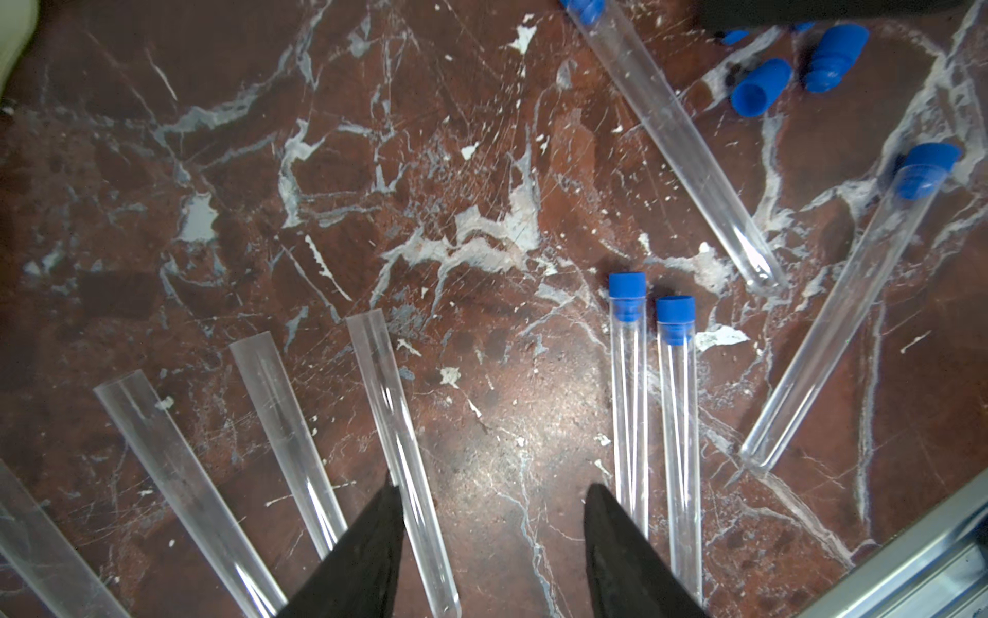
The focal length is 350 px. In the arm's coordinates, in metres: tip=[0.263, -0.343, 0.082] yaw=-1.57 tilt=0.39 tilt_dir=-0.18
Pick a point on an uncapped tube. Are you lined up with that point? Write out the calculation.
Uncapped tube: pixel (401, 427)
Where the gripper would land: (481, 406)
Error right in the image ≈ -0.037 m
Error up in the image ≈ -0.009 m
Image right, in the arm's axes = (cos(yaw), sin(yaw)) = (cos(-1.57), sin(-1.57)) = (0.001, -1.000)
Image up, in the arm's axes = (-sin(yaw), cos(yaw)) = (1.000, 0.001)
Move = error right * image right + error up * image up = -0.037 * (0.001, -1.000) + (-0.009) * (1.000, 0.001) = (-0.009, 0.037) m
Target = tip + move = (0.263, -0.343) + (-0.009, 0.037) = (0.254, -0.306) m
Distance to move = sqrt((-0.009)^2 + 0.037^2) = 0.038 m
Lined up (within 0.02 m)? 0.038 >= 0.02, so no
